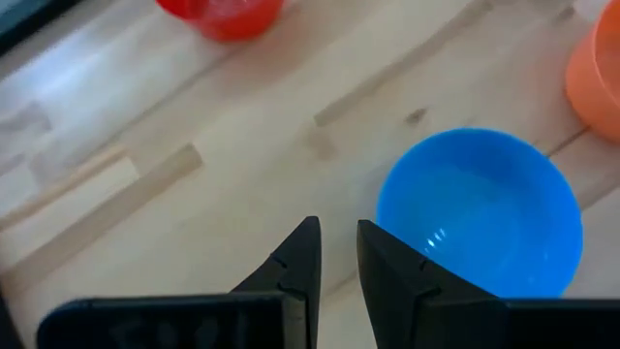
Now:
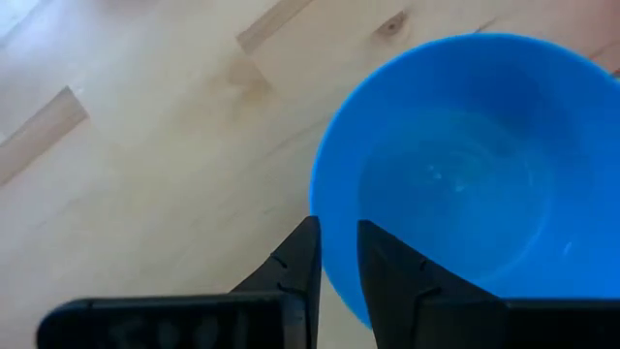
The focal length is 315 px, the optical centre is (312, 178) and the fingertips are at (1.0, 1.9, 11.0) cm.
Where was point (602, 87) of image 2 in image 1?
[547, 167]
